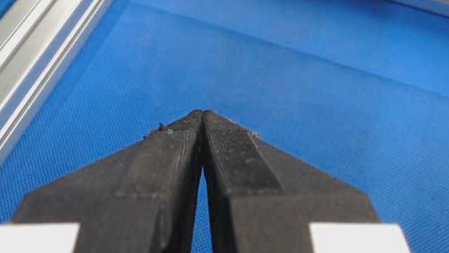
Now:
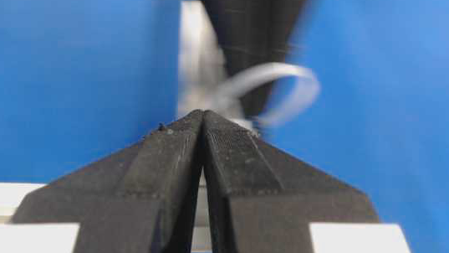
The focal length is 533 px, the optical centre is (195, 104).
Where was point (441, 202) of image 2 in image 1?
out of view
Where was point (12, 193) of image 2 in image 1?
out of view
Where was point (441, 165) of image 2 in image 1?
out of view
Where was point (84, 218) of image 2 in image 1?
on the gripper
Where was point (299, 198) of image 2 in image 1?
on the gripper
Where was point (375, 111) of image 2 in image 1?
out of view
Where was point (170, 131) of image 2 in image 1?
on the gripper
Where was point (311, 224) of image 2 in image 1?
on the gripper
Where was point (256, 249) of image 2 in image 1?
on the gripper
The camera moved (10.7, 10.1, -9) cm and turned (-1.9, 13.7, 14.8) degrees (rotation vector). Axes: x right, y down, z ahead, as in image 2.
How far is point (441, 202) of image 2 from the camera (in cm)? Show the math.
In image 1: out of view, so can't triangulate
Depth ≈ 27.0 cm
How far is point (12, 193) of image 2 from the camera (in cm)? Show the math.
In image 1: out of view, so can't triangulate
Depth ≈ 21.6 cm
